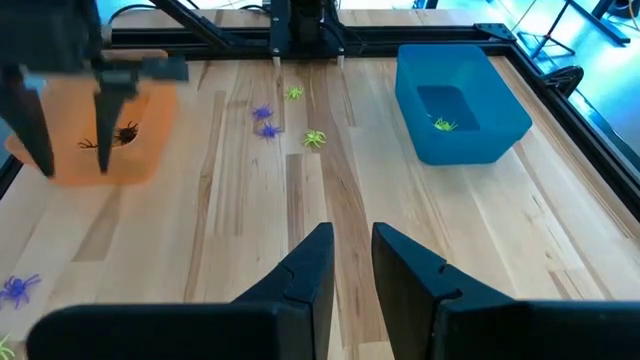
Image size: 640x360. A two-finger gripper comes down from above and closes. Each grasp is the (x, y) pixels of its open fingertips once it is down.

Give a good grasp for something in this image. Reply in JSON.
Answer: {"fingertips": [[394, 122], [431, 116]]}

